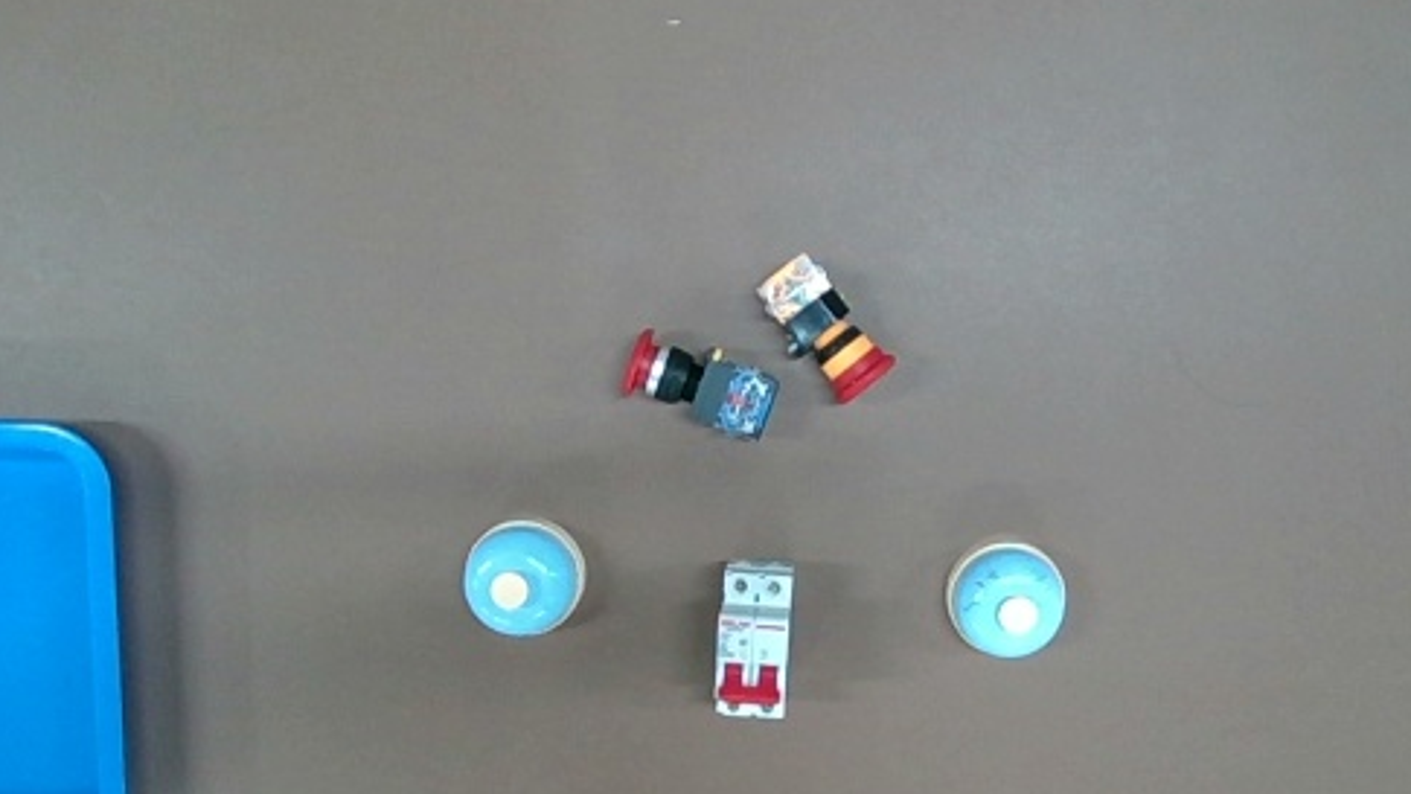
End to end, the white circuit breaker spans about 8 centimetres.
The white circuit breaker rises 7 centimetres from the table.
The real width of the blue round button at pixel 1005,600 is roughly 6 centimetres.
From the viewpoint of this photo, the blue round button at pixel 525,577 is 58 centimetres away.
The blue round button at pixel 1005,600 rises 4 centimetres from the table.
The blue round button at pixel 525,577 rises 5 centimetres from the table.
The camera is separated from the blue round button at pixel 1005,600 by 59 centimetres.
